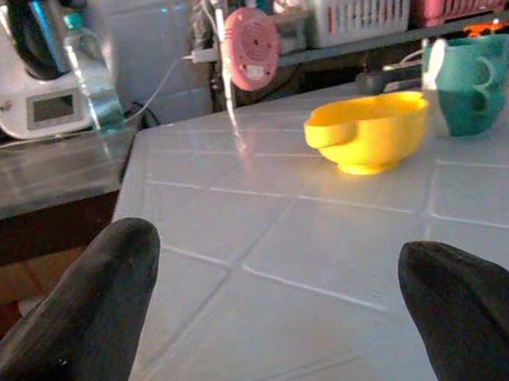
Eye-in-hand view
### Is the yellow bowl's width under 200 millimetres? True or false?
True

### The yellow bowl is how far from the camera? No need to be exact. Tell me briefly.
Maybe 307 millimetres.

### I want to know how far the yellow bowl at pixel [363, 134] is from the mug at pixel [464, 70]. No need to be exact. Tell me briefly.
Just about 136 millimetres.

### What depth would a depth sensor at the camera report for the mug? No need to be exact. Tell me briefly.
351 millimetres, roughly.

